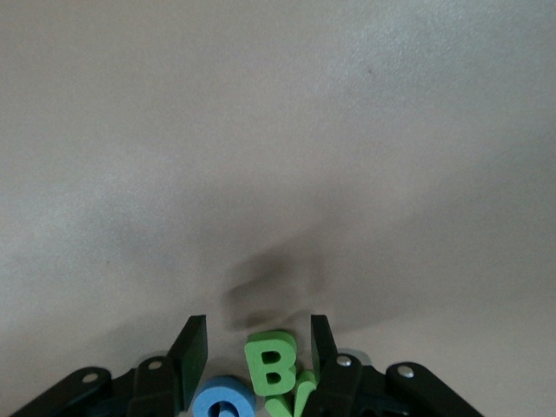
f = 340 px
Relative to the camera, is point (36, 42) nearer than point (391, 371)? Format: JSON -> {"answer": false}
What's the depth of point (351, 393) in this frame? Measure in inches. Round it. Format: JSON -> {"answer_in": 4}
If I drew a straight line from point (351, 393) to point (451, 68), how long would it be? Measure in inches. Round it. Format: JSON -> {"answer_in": 5}
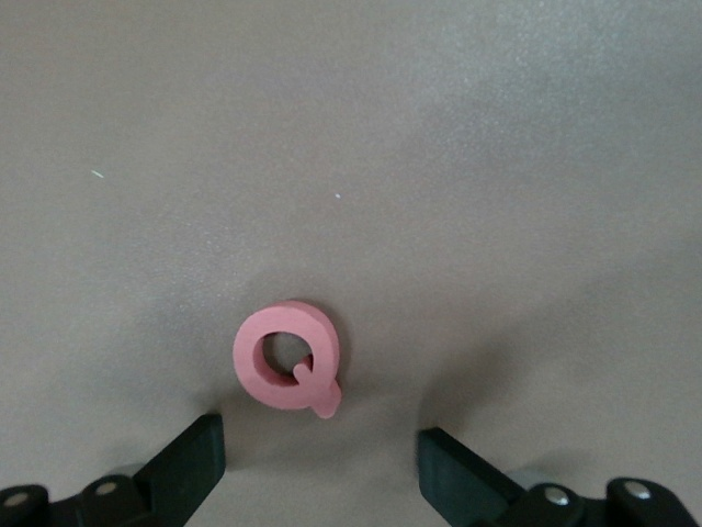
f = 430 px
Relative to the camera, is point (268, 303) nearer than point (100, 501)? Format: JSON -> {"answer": false}
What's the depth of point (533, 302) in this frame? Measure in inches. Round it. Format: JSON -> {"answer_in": 5}
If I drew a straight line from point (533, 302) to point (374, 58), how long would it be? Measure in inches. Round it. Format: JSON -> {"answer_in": 3}
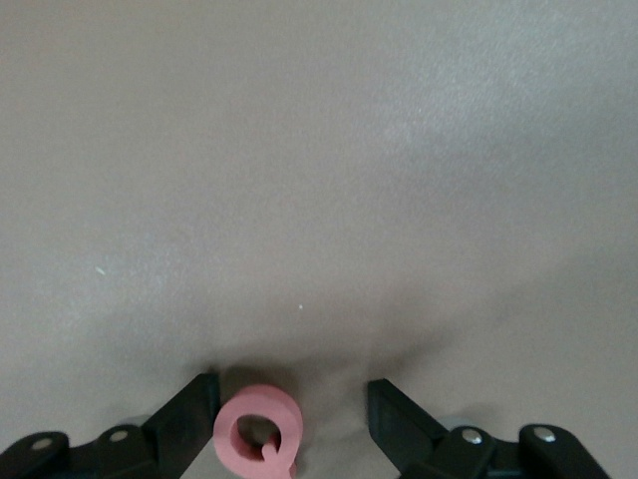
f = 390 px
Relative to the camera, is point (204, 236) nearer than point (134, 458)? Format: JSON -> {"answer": false}
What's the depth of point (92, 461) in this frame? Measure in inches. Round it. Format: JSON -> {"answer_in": 4}
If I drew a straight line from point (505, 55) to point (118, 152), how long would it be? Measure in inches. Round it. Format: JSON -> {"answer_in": 6}
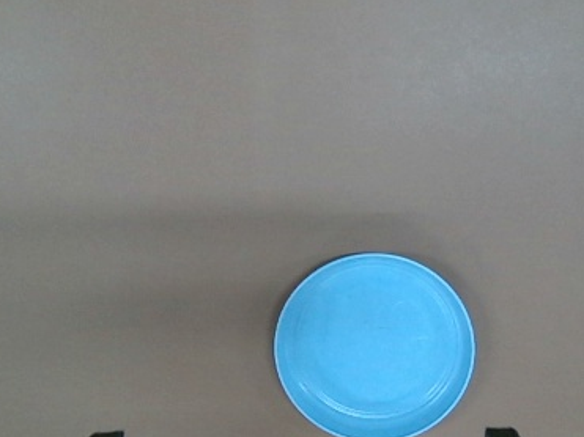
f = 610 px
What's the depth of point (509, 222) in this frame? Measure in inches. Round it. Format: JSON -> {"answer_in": 23}
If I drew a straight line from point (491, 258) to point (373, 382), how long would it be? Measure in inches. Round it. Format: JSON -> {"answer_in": 7}
